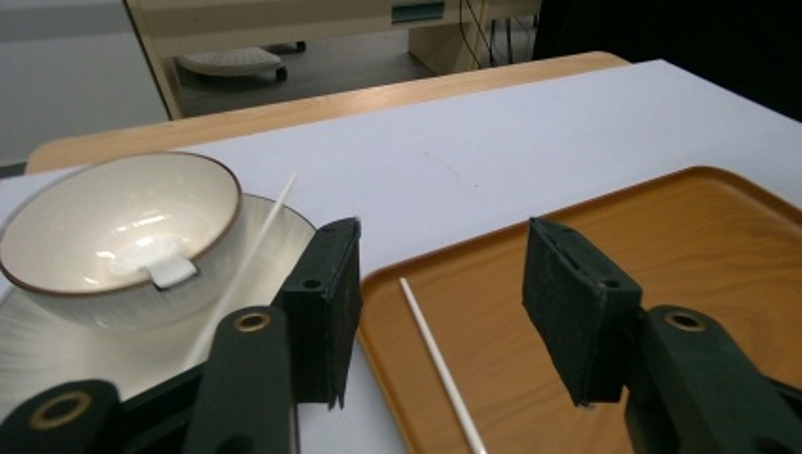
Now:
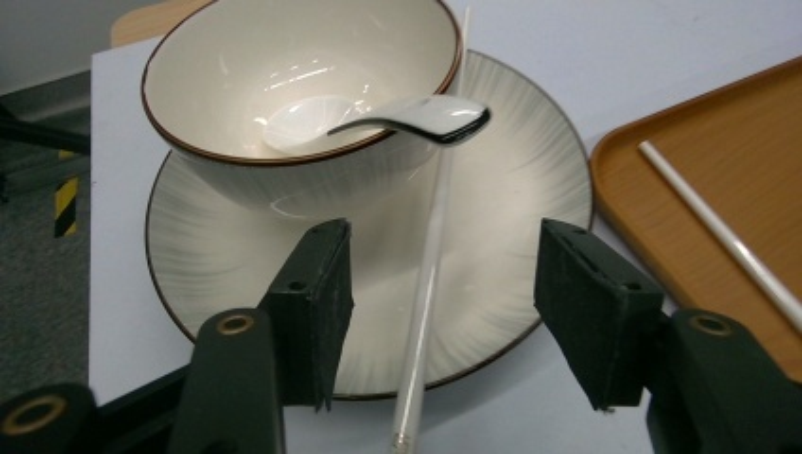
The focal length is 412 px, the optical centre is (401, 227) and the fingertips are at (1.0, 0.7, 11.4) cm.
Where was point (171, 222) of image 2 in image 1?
[8, 343]
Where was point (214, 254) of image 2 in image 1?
[52, 368]
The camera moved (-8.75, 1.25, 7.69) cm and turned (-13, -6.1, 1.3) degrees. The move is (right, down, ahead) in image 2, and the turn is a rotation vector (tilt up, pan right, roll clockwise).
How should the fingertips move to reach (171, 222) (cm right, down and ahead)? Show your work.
Same point in image 1: (8, 343)
Lens distortion: small
Corrected for the turn = (8, 343) rotated by (13, 6.1, -1.3) degrees = (97, 248)
Disparity in x = 97 - 171 = -74 px
Pixels from centre = 97 - 401 = -304 px
Depth = (focal length * move right - pixels from centre * move ahead) / disparity = (412 * (-8.75) - (-304) * 7.69) / (-74) = (-3605 - (-2337.76)) / (-74) = -1267.24 / (-74) = 17.1 cm
Right of the camera = (x - centre x) * depth / focal length = (171 - 401) * 17.1 / 412 = -9.5 cm
Down from the camera = (y - centre y) * depth / focal length = (222 - 227) * 17.1 / 412 = -0.2 cm
From the fingertips = (right, down, depth) - fingertips = (-9.5, -0.2, 17.1) - (1.0, 0.7, 11.4) = (-10.5, -0.9, 5.7) cm
Between the fingers? no
